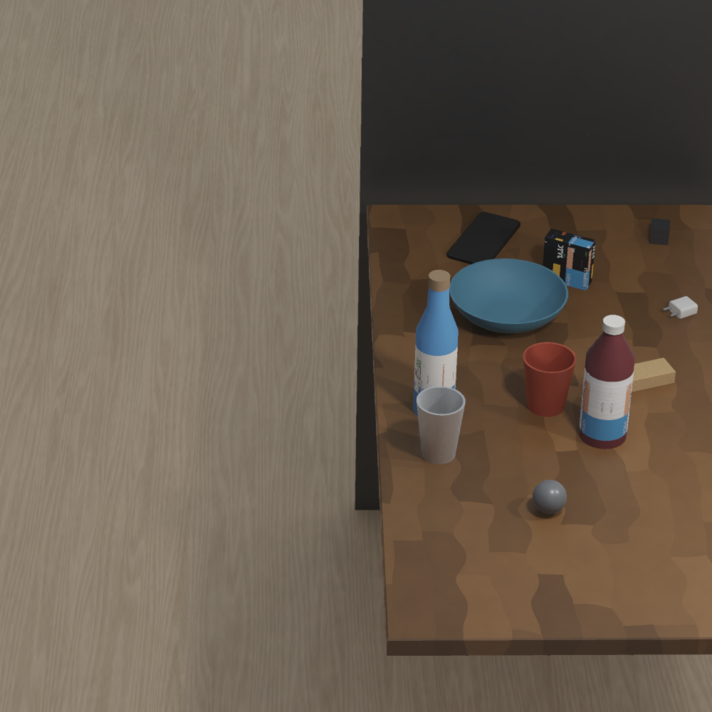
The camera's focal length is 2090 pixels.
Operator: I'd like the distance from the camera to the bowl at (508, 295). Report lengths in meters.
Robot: 3.28 m
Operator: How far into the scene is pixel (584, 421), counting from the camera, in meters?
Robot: 2.96 m
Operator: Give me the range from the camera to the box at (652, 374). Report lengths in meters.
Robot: 3.08 m
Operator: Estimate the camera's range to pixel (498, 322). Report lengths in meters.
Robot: 3.14 m
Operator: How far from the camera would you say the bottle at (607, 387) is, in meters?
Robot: 2.91 m
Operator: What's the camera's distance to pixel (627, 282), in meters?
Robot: 3.33 m
